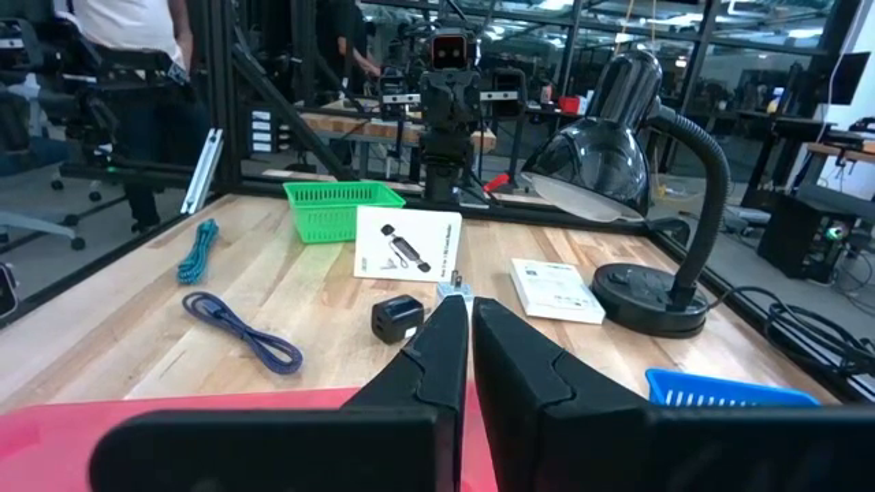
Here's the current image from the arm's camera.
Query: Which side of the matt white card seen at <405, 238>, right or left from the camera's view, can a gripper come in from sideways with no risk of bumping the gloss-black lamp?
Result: left
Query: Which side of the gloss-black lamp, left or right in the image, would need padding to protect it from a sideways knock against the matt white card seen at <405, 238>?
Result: left
